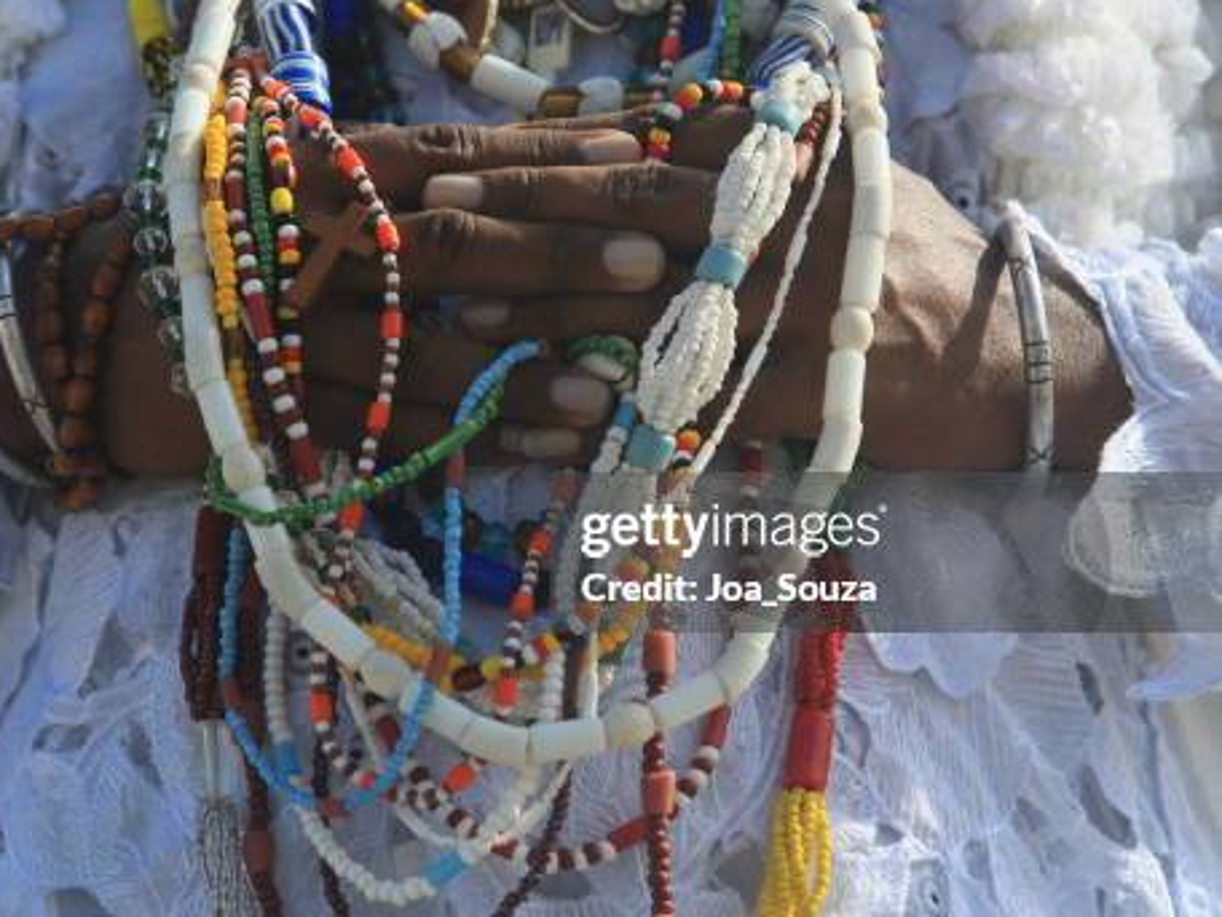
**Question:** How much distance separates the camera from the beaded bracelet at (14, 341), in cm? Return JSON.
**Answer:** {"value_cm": 86.7}

